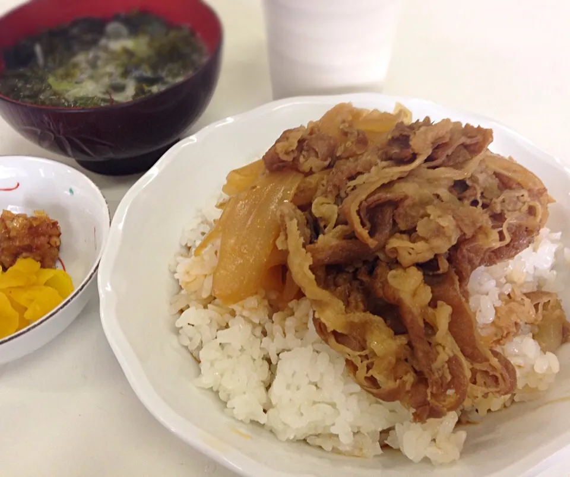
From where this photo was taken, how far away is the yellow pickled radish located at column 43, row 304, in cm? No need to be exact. approximately 32 centimetres
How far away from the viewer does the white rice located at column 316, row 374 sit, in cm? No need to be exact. approximately 29 centimetres
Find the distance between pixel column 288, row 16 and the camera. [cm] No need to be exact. approximately 34 centimetres
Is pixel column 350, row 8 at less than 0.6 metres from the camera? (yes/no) yes
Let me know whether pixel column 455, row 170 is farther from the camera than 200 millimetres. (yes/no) yes
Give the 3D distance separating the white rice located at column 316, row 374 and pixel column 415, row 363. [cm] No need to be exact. approximately 5 centimetres
